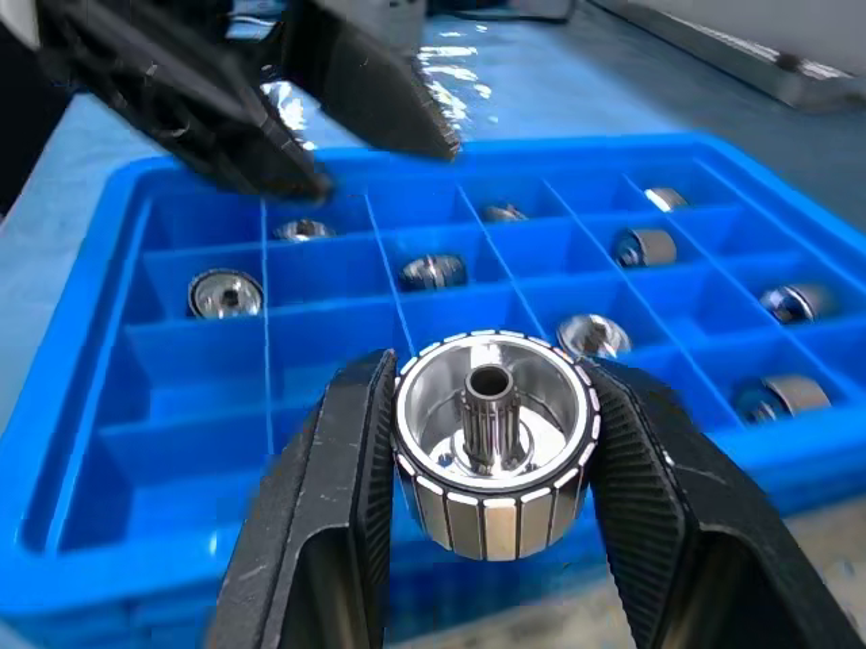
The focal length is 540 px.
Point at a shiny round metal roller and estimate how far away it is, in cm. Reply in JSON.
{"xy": [497, 419], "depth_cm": 8.3}
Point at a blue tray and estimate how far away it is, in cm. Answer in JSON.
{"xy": [137, 517], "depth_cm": 17.1}
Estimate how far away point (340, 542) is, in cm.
5.9
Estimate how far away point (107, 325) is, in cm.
18.8
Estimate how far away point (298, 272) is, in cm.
24.8
